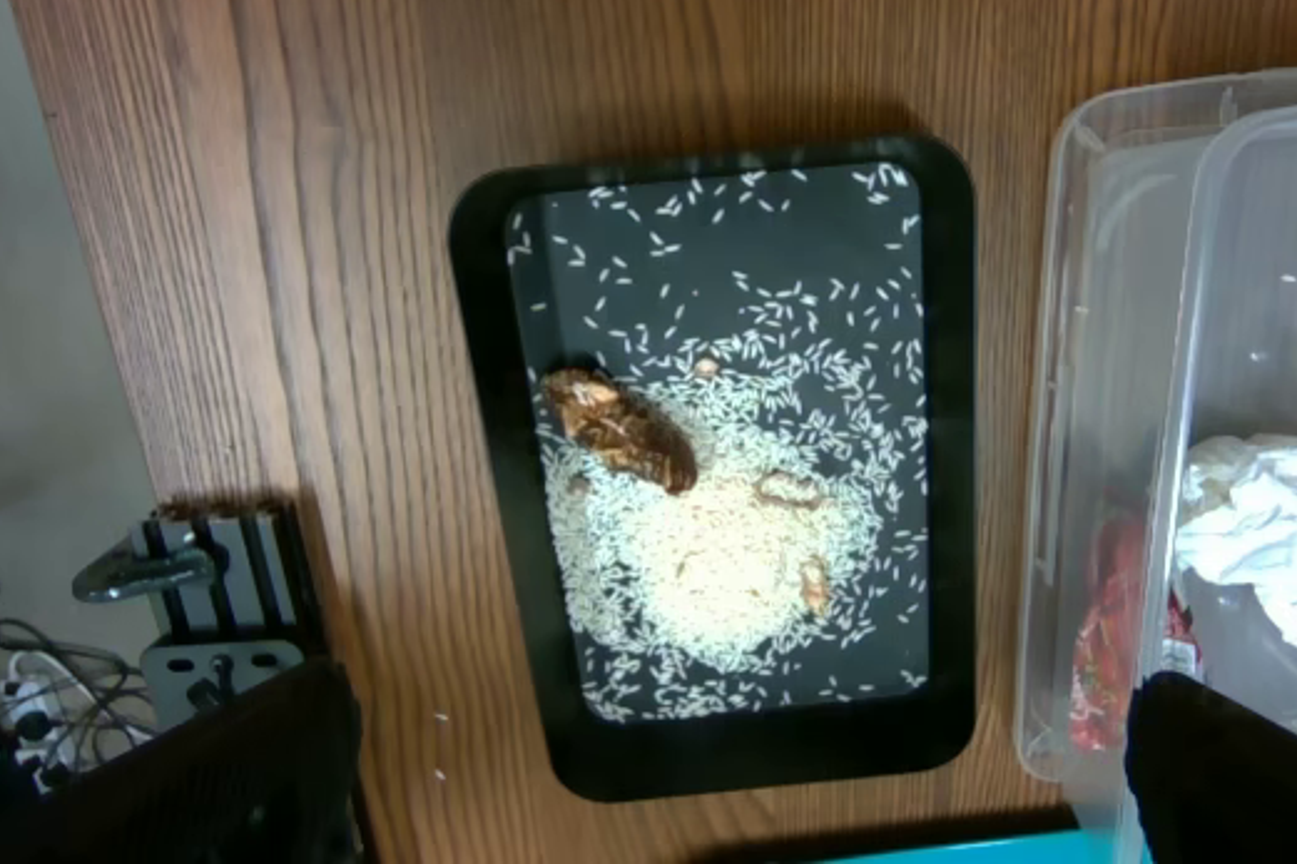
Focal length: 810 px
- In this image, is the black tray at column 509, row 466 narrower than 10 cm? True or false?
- False.
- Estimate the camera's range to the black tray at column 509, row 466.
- 34 cm.
